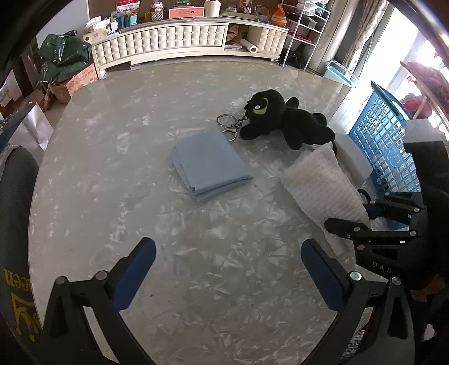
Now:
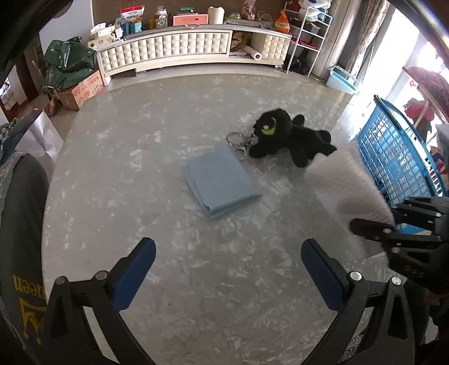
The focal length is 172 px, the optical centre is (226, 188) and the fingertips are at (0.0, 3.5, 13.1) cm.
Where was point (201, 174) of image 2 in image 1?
[189, 156]
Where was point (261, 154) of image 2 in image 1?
[253, 136]
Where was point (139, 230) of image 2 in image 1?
[122, 214]
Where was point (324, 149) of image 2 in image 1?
[319, 131]
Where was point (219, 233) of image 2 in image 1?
[206, 217]
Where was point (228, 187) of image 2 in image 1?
[216, 168]
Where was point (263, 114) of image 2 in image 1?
[255, 94]
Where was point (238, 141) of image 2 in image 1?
[229, 123]
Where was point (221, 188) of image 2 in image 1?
[208, 169]
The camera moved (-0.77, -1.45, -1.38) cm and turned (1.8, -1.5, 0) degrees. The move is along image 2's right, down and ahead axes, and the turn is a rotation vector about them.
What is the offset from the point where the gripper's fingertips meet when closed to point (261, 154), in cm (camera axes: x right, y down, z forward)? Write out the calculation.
Match in image 1: (253, 136)
Lens distortion: too large to triangulate
Depth by eye ≈ 22.7 cm
Right of the camera = (x − centre x) × depth ÷ focal length = (261 − 226) × 22.7 ÷ 172 = 4.6 cm
Down from the camera = (y − centre y) × depth ÷ focal length = (154 − 188) × 22.7 ÷ 172 = -4.5 cm
Offset = (right, down, depth) − fingertips = (4.6, -4.5, 22.7) − (0.0, 3.5, 13.1) = (4.6, -8.0, 9.6) cm
If I closed now, would that point be between the fingertips? no
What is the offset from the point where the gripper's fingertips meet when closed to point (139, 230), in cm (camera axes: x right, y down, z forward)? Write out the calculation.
Match in image 1: (122, 214)
Lens distortion: too large to triangulate
Depth by eye ≈ 17.3 cm
Right of the camera ≈ -9.8 cm
Down from the camera ≈ 4.8 cm
Offset = (right, down, depth) − fingertips = (-9.8, 4.8, 17.3) − (0.0, 3.5, 13.1) = (-9.8, 1.3, 4.2) cm
If I closed now, would that point be between the fingertips? no
